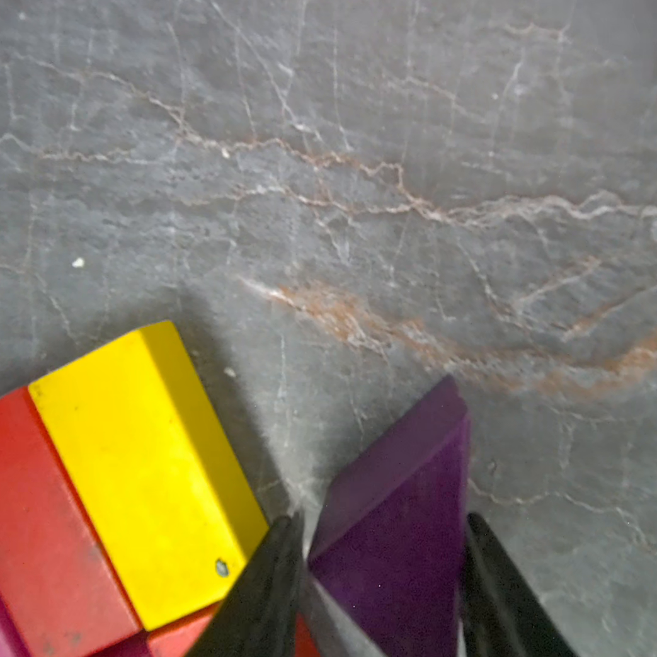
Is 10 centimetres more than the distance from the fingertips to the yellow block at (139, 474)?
Yes

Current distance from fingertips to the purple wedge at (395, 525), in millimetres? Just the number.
17

